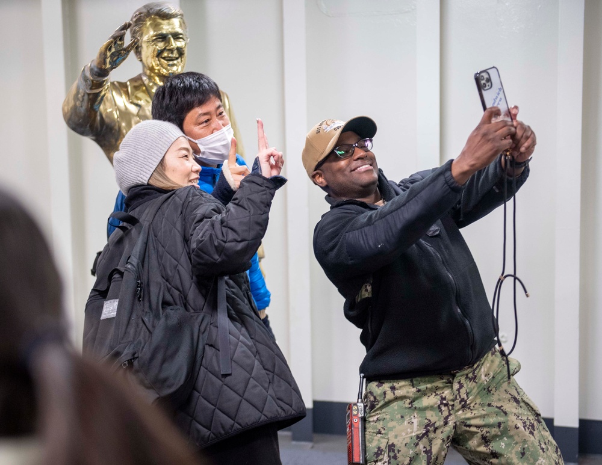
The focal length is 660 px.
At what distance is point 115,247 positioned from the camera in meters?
1.78

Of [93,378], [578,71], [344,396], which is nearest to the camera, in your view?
[93,378]

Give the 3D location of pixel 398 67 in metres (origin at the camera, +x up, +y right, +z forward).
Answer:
(0.91, 0.54, 3.62)

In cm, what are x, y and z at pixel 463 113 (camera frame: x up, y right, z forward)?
(64, 87, 353)

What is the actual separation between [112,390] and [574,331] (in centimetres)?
318

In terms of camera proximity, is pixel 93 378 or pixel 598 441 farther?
pixel 598 441

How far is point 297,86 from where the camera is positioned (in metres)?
3.66

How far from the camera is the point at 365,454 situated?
188 centimetres

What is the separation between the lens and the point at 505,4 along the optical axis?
344cm

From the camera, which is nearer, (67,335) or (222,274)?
(67,335)

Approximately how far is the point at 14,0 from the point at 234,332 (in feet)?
11.4

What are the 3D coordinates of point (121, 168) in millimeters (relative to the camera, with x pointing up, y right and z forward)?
(181, -503, 1844)

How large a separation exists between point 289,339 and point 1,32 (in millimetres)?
2693

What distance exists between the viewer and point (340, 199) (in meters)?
2.08

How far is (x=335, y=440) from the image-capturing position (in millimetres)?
3762

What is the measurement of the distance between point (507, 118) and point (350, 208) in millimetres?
532

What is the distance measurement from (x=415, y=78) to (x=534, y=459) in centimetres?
227

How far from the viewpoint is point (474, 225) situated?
11.6 feet

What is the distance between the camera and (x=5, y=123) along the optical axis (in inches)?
167

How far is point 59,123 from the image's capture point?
13.0ft

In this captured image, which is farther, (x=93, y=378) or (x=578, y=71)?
(x=578, y=71)

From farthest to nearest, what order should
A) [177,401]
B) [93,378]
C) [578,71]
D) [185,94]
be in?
1. [578,71]
2. [185,94]
3. [177,401]
4. [93,378]

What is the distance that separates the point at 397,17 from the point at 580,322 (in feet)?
6.24
